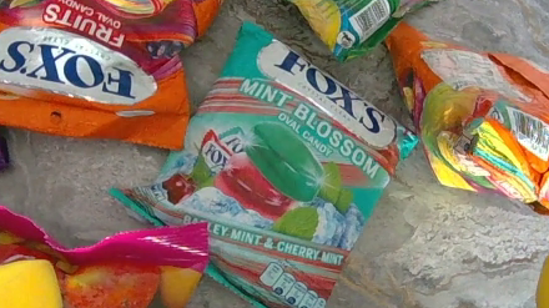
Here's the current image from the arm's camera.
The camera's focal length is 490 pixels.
From the viewpoint of someone facing the lens, which side is the orange packet at pixel (75, 59) on when compared to the teal packet at pixel (288, 158), right or left? right
Sweeping a sheet leftward across the whole view, which ends up covered first: the orange packet at pixel (75, 59) or the teal packet at pixel (288, 158)? the teal packet
If pixels are streamed from the bottom row upward, does the teal packet at pixel (288, 158) arrive before the orange packet at pixel (75, 59)? yes
